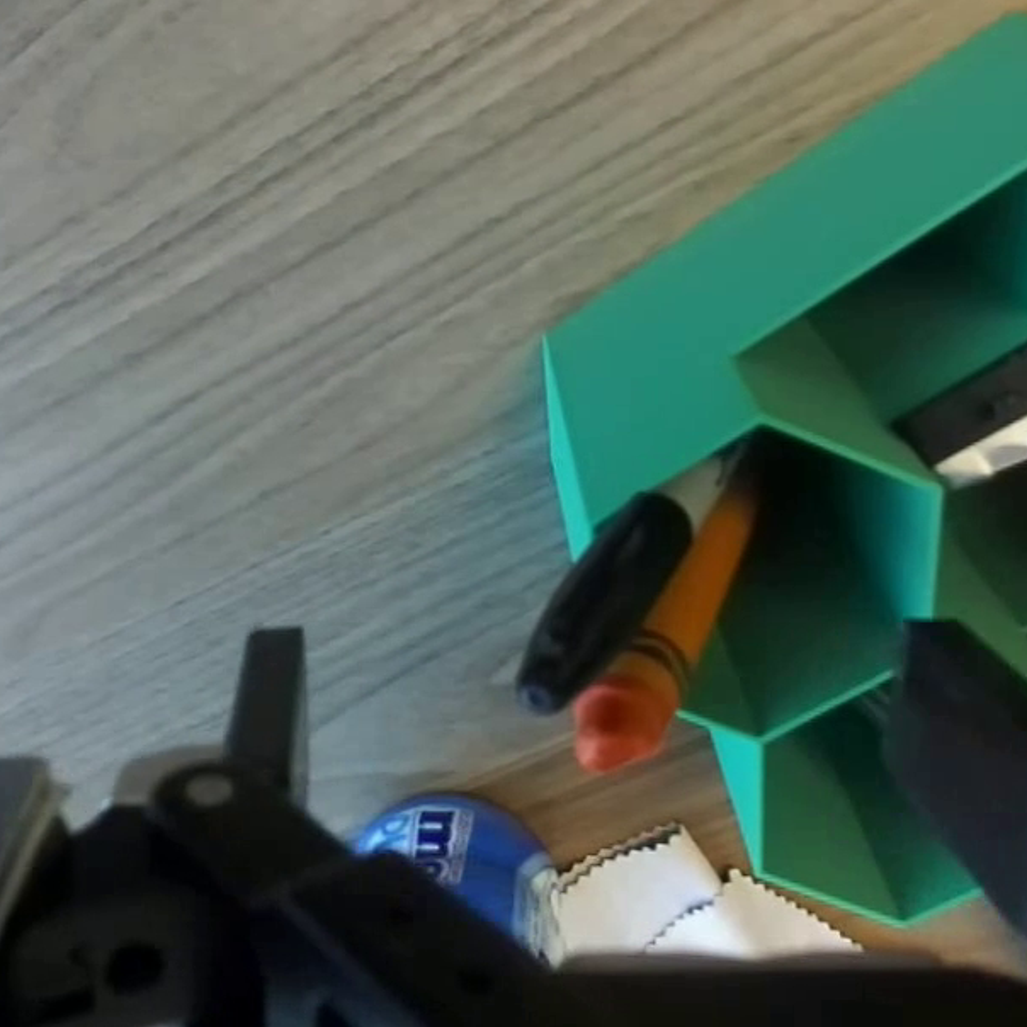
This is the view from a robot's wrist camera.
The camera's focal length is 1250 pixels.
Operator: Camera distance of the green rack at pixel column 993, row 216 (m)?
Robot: 0.206 m
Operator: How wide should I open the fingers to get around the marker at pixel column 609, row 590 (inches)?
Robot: 0.5 in
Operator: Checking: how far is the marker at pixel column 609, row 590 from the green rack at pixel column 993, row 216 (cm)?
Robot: 9.7 cm
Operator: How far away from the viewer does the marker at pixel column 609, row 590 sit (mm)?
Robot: 175 mm
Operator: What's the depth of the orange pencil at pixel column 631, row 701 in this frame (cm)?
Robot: 18.5 cm
